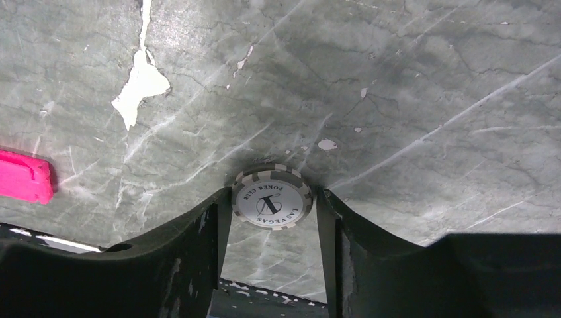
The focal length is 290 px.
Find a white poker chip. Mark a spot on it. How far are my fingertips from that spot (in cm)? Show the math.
Where the fingertips would meet: at (274, 193), depth ≈ 14.9 cm
White poker chip: at (271, 192), depth ≈ 13.9 cm
Ahead = object depth - fingertip depth = 13.9 - 14.9 = -1.0 cm
Right of the fingertips ≈ -0.1 cm
Down from the fingertips ≈ -0.2 cm
Distance = sqrt(ahead^2 + right^2 + down^2) = sqrt((-1.0)^2 + (-0.1)^2 + (-0.2)^2) = 1.0 cm
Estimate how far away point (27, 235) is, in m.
0.175
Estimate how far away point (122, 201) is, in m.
0.156
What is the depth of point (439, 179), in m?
0.144
